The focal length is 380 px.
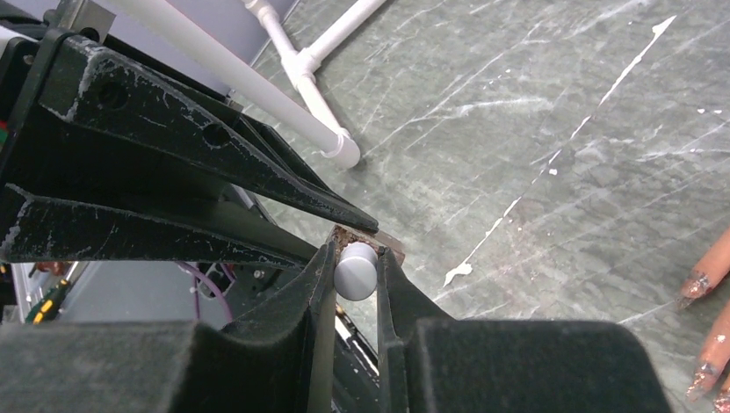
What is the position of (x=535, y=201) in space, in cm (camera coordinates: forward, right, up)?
(36.0, 16.3, 0.5)

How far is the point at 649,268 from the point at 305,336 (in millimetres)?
333

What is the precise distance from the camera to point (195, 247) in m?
0.142

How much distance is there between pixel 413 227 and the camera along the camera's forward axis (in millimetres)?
420

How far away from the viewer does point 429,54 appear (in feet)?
1.550

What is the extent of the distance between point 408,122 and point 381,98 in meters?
0.059

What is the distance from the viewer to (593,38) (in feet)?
1.220

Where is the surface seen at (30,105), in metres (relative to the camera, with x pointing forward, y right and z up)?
(0.102, -0.089, 0.027)

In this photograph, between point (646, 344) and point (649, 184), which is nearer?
point (646, 344)

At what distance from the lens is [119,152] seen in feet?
0.424

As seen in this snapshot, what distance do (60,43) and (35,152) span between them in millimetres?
31

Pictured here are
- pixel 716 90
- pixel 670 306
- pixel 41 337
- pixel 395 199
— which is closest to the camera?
pixel 41 337

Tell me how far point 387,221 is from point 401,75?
0.193 metres

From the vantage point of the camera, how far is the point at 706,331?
273mm

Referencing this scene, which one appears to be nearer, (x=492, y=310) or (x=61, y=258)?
(x=61, y=258)

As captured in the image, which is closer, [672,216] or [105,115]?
[105,115]

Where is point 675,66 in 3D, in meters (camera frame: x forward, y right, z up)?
(0.328, 0.276, 0.124)

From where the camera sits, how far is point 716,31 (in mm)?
320

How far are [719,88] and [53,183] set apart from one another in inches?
17.44

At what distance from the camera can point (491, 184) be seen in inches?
15.22

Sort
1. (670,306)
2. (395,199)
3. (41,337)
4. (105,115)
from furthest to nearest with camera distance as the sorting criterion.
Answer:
(395,199)
(670,306)
(105,115)
(41,337)

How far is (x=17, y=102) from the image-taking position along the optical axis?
0.340 feet

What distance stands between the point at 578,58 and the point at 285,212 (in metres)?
0.391
